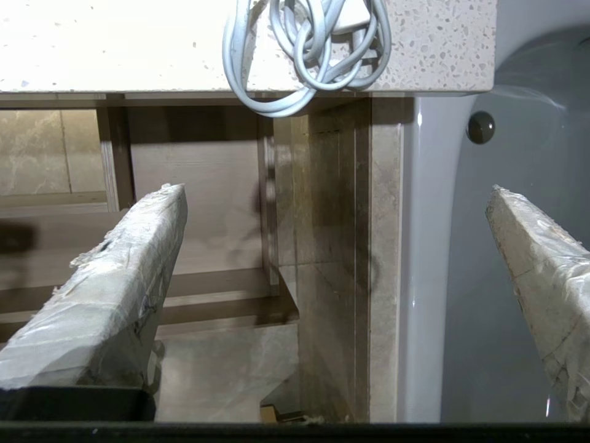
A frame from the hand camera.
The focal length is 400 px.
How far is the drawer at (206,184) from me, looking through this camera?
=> 81.2 cm
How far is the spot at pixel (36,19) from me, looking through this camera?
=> 21.9 cm
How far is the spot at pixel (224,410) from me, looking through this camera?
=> 115.6 cm
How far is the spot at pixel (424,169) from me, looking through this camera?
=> 54.1 cm
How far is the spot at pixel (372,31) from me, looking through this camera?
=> 21.2 cm
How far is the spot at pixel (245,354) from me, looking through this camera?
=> 114.1 cm
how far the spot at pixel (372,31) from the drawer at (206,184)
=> 64.0 cm
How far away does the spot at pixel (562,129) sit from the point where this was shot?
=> 90.5 cm
